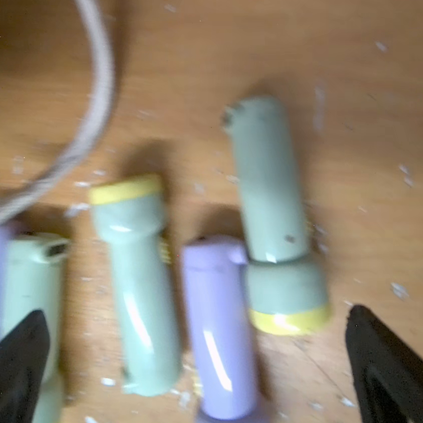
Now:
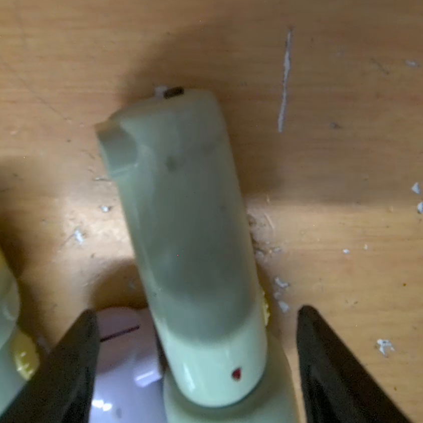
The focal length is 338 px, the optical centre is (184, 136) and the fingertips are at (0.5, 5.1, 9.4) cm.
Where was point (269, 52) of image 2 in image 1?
[309, 89]
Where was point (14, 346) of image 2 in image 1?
[162, 238]
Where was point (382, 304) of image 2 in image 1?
[392, 253]
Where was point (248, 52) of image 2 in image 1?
[298, 88]
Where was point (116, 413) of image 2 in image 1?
[218, 269]
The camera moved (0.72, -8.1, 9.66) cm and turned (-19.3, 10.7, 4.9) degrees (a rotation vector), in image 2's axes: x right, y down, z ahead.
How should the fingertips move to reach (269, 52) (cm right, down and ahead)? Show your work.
Match in image 1: (309, 89)
Lens distortion: small
Corrected for the turn = (309, 89) rotated by (19.3, -10.7, -4.9) degrees = (241, -41)
Shift in y = -41 − 52 = -93 px
Pixels from centre = -41 − 136 = -177 px
Depth = (focal length × move down − pixels from centre × move ahead) / shift = (338 × (-8.1) − (-177) × 9.66) / (-93) = (-2737.8 − (-1709.82)) / (-93) = -1027.98 / (-93) = 11.1 cm
Right of the camera ≈ 2.8 cm
Down from the camera ≈ -2.6 cm
Offset = (right, down, depth) − fingertips = (2.8, -2.6, 11.1) − (0.5, 5.1, 9.4) = (2.3, -7.7, 1.7) cm
Is that point where the fingertips would close? no
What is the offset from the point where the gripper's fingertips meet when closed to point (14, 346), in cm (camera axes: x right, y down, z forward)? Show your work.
Match in image 1: (162, 238)
Lens distortion: small
Corrected for the turn = (162, 238) rotated by (19.3, -10.7, -4.9) degrees = (103, 126)
Shift in y = 126 − 346 = -220 px
Pixels from centre = 126 − 136 = -10 px
Depth = (focal length × move down − pixels from centre × move ahead) / shift = (338 × (-8.1) − (-10) × 9.66) / (-220) = (-2737.8 − (-96.6)) / (-220) = -2641.2 / (-220) = 12.0 cm
Right of the camera ≈ -6.1 cm
Down from the camera ≈ 7.0 cm
Offset = (right, down, depth) − fingertips = (-6.1, 7.0, 12.0) − (0.5, 5.1, 9.4) = (-6.6, 1.9, 2.6) cm
Is that point where the fingertips would close? no
